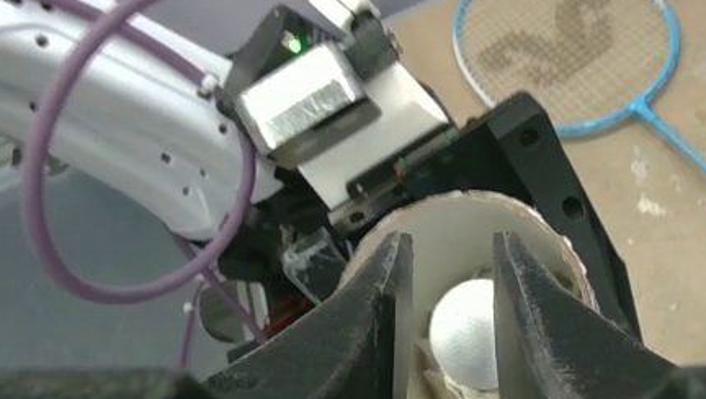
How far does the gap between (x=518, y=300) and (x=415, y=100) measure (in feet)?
0.587

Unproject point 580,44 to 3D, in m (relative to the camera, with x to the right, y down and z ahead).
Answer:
(0.218, -0.148, 0.650)

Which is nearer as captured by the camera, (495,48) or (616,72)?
(616,72)

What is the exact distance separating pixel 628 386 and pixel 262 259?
48.2 centimetres

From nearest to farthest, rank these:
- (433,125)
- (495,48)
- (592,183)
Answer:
1. (433,125)
2. (592,183)
3. (495,48)

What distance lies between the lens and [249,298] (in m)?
0.665

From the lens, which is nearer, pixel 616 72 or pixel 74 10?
pixel 74 10

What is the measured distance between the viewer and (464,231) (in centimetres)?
18.0

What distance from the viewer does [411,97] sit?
27.2cm

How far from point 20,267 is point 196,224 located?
387 millimetres

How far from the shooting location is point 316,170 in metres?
0.284

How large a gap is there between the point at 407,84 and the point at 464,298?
127 millimetres

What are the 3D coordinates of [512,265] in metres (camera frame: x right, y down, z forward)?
(0.027, 0.011, 0.116)

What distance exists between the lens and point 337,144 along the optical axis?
0.909 ft

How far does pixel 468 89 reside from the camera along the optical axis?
0.684 meters

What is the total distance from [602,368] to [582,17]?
651 mm

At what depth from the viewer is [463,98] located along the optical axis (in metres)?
0.681

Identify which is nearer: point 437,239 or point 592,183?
point 437,239

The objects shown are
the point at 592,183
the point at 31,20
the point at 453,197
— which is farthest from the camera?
the point at 592,183

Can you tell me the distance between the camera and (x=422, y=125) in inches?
10.85

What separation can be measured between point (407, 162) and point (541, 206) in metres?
0.055

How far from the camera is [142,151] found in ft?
1.517

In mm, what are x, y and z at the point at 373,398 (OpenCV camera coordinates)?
(2, 20, 73)
